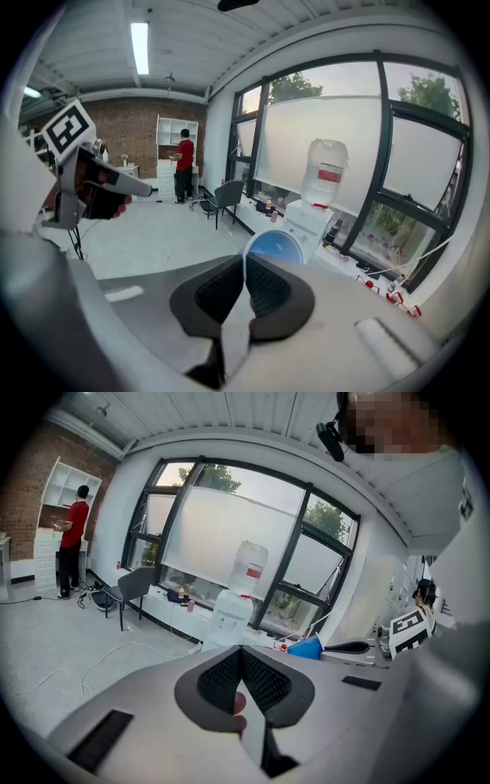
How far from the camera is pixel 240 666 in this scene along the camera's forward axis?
0.337 feet

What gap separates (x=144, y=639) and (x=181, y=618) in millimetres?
522

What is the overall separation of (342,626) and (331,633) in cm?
19.1

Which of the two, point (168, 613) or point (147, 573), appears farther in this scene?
point (168, 613)

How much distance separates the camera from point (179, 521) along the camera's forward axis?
1.442m

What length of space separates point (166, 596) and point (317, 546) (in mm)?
2239

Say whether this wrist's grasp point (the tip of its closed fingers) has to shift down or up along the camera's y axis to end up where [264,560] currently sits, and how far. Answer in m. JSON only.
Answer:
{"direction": "up", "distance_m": 0.270}

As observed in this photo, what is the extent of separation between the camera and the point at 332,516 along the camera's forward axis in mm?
1313

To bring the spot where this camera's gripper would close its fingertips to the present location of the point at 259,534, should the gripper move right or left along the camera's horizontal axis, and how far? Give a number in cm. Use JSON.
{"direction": "right", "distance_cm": 20.0}

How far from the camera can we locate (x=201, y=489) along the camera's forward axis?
1.339 meters

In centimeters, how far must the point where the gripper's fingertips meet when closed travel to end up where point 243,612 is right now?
79.8

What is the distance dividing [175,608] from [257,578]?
1.060 m

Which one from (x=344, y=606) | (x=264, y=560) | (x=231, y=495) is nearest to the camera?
(x=264, y=560)

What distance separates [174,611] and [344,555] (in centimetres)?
247.7

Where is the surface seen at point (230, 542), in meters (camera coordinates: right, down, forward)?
(-0.185, -0.617, 1.464)

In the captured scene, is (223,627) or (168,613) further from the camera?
(168,613)

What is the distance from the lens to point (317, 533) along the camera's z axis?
1301 millimetres

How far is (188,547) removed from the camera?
1.507 meters

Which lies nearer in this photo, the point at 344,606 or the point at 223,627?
the point at 223,627

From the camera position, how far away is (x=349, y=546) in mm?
1359

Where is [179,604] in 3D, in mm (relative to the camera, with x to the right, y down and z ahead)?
(-838, 213, 1383)

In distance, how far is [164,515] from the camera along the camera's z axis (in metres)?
1.463

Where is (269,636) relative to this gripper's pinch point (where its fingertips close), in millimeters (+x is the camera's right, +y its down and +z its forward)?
(336, 613, 1386)

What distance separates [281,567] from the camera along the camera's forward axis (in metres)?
1.380

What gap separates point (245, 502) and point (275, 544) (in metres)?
0.733

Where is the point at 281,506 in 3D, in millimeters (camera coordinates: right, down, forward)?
(508, -1114, 1343)

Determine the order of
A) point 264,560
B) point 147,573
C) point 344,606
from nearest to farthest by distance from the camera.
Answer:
point 264,560, point 147,573, point 344,606
